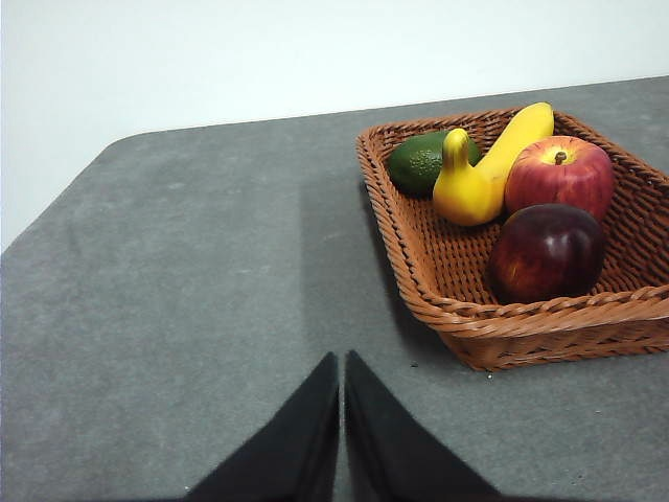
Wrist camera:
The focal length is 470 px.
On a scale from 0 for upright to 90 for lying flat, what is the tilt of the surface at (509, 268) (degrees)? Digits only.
9

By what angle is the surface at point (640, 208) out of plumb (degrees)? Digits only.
25

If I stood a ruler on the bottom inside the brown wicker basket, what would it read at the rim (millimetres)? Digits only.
53

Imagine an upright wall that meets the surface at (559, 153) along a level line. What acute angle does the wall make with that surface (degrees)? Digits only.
78

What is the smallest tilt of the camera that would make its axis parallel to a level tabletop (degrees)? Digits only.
33

